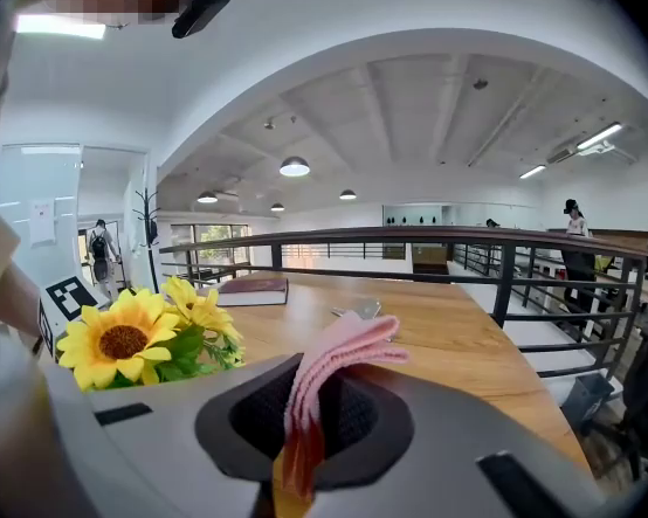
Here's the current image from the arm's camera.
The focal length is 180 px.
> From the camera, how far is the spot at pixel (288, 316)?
42.2 centimeters
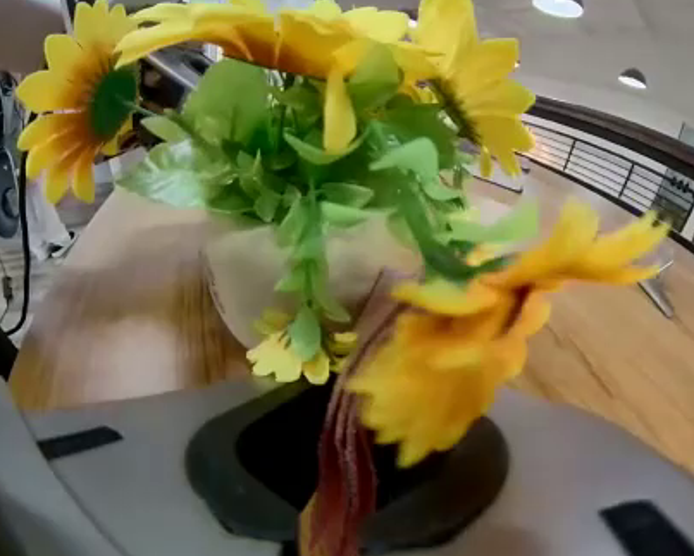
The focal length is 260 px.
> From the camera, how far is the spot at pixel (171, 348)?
12.9 centimeters
